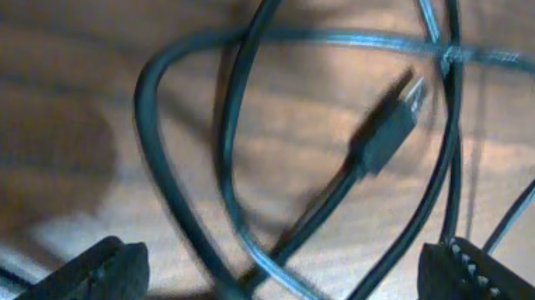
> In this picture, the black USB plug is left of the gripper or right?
Right.
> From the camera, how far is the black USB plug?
6.5 inches.
